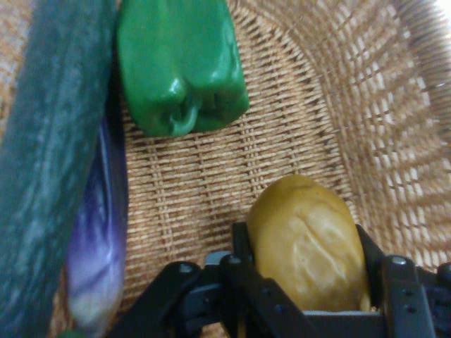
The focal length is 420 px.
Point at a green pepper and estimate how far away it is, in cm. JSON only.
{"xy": [179, 63], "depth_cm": 20.6}
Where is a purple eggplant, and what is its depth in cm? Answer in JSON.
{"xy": [99, 254], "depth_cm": 21.5}
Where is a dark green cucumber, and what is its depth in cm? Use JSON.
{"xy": [49, 155], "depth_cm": 17.9}
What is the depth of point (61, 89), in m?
0.187
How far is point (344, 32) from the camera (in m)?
0.258
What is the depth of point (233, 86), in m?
0.211
